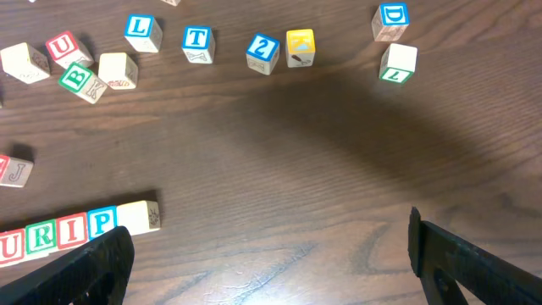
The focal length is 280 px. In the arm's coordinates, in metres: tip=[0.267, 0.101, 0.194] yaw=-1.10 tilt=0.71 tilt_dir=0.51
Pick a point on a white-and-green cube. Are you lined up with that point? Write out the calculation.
White-and-green cube: pixel (398, 63)
Spot straight below the gripper: (276, 238)
Offset right in the image ≈ 0.135 m
Offset up in the image ≈ 0.184 m
Image right, in the arm's axes = (cos(yaw), sin(yaw)) = (cos(-1.10), sin(-1.10)) = (0.454, -0.891)
Image up, in the arm's axes = (-sin(yaw), cos(yaw)) = (0.891, 0.454)
Move = offset right × image right + offset up × image up = 0.135 × (0.454, -0.891) + 0.184 × (0.891, 0.454) = (0.225, -0.037) m
New position = tip + move = (0.267, 0.101) + (0.225, -0.037) = (0.492, 0.064) m
Length of the move = √(0.225² + (-0.037)²) = 0.228 m
Lined up (within 0.02 m)? 0.228 ≥ 0.02, so no
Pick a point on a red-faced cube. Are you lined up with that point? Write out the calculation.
Red-faced cube: pixel (69, 51)
Spot straight below the gripper: (276, 238)
Offset right in the image ≈ -0.236 m
Offset up in the image ≈ 0.202 m
Image right, in the arm's axes = (cos(yaw), sin(yaw)) = (cos(-1.10), sin(-1.10)) = (0.454, -0.891)
Image up, in the arm's axes = (-sin(yaw), cos(yaw)) = (0.891, 0.454)
Move = offset right × image right + offset up × image up = -0.236 × (0.454, -0.891) + 0.202 × (0.891, 0.454) = (0.073, 0.302) m
New position = tip + move = (0.267, 0.101) + (0.073, 0.302) = (0.340, 0.403) m
Length of the move = √(0.073² + 0.302²) = 0.311 m
Lined up (within 0.02 m)? 0.311 ≥ 0.02, so no
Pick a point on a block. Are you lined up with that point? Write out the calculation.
Block: pixel (25, 64)
Spot straight below the gripper: (276, 238)
Offset right in the image ≈ -0.284 m
Offset up in the image ≈ 0.186 m
Image right, in the arm's axes = (cos(yaw), sin(yaw)) = (cos(-1.10), sin(-1.10)) = (0.454, -0.891)
Image up, in the arm's axes = (-sin(yaw), cos(yaw)) = (0.891, 0.454)
Move = offset right × image right + offset up × image up = -0.284 × (0.454, -0.891) + 0.186 × (0.891, 0.454) = (0.037, 0.337) m
New position = tip + move = (0.267, 0.101) + (0.037, 0.337) = (0.304, 0.438) m
Length of the move = √(0.037² + 0.337²) = 0.339 m
Lined up (within 0.02 m)? 0.339 ≥ 0.02, so no
